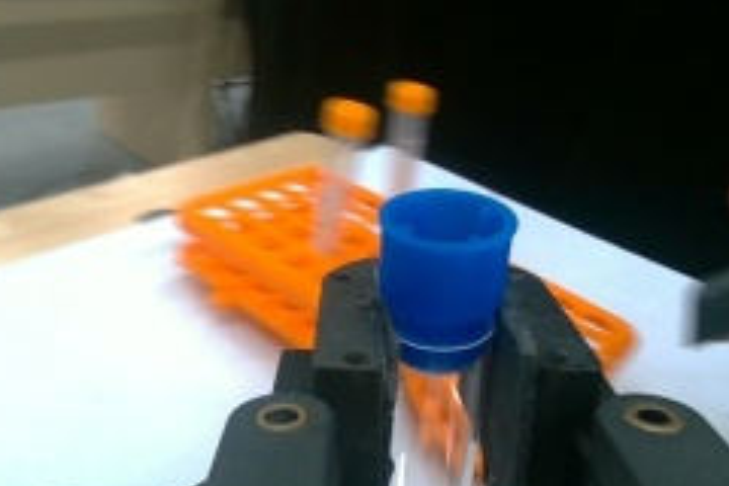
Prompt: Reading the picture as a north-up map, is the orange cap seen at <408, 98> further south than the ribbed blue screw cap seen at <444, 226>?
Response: no

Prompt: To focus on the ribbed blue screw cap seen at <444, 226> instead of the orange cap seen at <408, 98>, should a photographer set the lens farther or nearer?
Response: nearer

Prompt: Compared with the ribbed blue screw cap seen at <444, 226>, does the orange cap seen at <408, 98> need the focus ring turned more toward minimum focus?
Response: no

